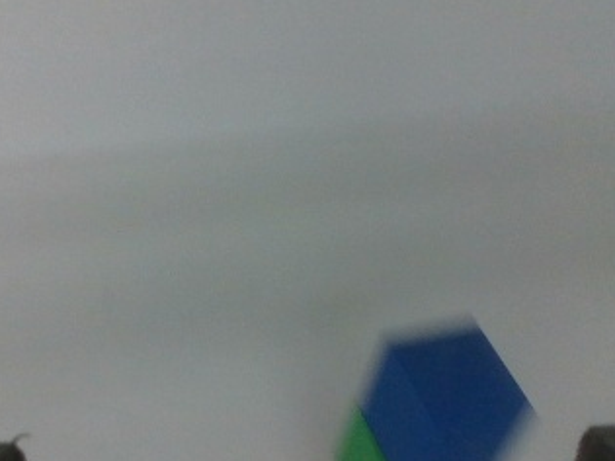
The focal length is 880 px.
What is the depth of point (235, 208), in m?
0.66
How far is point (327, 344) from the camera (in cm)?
57.7
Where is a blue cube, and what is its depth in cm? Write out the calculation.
Position in the image: (444, 409)
Edges: (377, 440), (509, 371)
Size in pixels = √((509 − 377)² + (440 − 371)²) = 149 px
Real size ≈ 6.7 cm
Distance = focal length × real size ÷ size in pixels = 880 × 6.7 ÷ 149 = 39.6 cm
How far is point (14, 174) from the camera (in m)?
0.65
